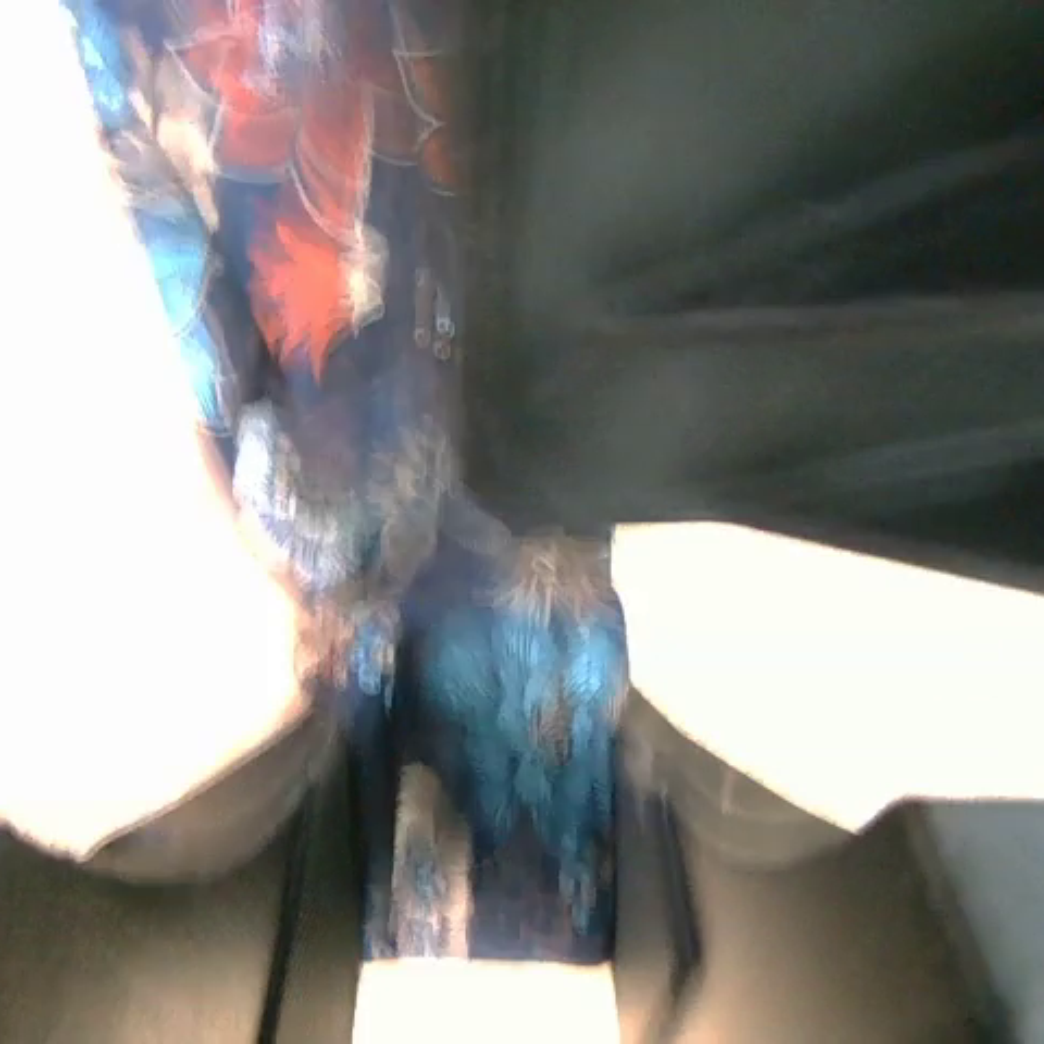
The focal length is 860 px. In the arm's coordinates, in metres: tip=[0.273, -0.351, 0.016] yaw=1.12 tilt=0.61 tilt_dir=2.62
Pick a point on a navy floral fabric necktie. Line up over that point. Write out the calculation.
Navy floral fabric necktie: pixel (277, 131)
Spot straight below the gripper: (493, 631)
Offset right in the picture ≈ -0.030 m
Offset up in the picture ≈ 0.079 m
Picture right, in the arm's axes = (cos(yaw), sin(yaw)) = (cos(1.12), sin(1.12)) = (0.436, 0.900)
Picture up, in the arm's axes = (-sin(yaw), cos(yaw)) = (-0.900, 0.436)
Move = offset right · picture right + offset up · picture up = -0.030 · (0.436, 0.900) + 0.079 · (-0.900, 0.436) = (-0.084, 0.007) m
New position = tip + move = (0.273, -0.351) + (-0.084, 0.007) = (0.189, -0.344) m
Length of the move = √((-0.084)² + 0.007²) = 0.084 m
Lined up before moving (within 0.02 m)? 0.084 ≥ 0.02, so no
